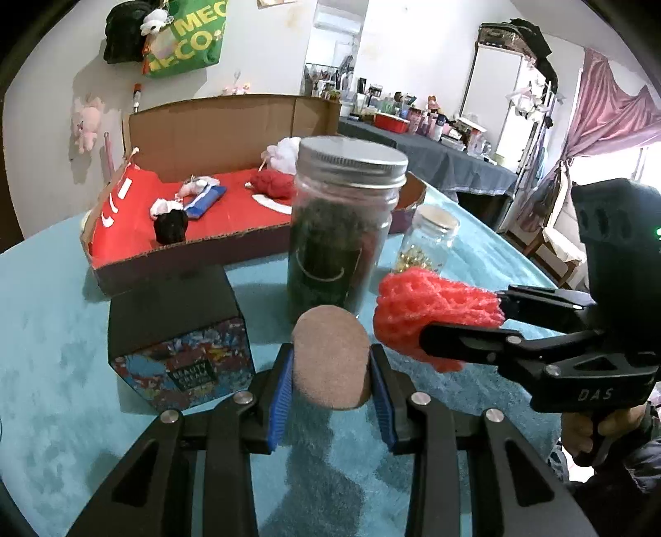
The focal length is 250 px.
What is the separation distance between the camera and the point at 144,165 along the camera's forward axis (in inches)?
11.42

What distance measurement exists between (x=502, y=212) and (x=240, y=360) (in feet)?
6.253

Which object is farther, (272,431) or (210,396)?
(210,396)

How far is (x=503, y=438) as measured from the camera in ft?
0.173

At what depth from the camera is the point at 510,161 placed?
4.601 ft

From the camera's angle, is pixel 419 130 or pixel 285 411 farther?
pixel 419 130

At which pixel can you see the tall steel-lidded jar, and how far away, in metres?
[343,223], 0.120 metres

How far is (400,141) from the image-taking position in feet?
2.551

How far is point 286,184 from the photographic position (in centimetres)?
31.4

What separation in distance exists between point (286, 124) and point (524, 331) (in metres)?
0.469

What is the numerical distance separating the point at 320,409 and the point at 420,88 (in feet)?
6.150

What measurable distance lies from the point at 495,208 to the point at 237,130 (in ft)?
5.607

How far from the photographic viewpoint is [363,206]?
0.113 metres

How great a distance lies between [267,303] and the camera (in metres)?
0.197

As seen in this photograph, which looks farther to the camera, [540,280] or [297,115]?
[297,115]

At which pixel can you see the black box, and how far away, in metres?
(178,331), 0.090 metres

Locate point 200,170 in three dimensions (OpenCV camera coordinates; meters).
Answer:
(-0.221, -0.196, 0.356)

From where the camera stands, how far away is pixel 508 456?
1.91 inches

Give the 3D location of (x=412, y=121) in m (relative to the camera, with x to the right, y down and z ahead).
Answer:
(0.420, -0.854, 1.056)
